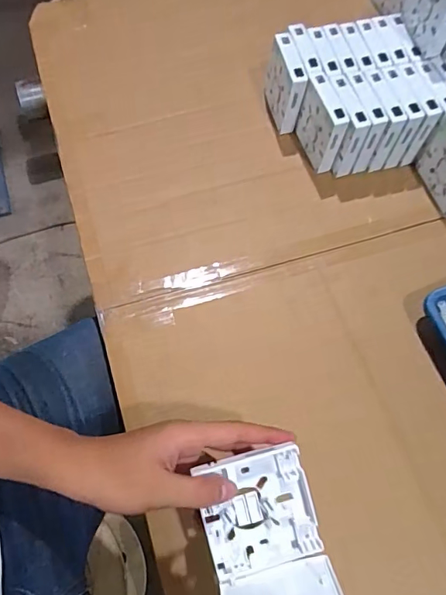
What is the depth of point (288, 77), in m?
0.61
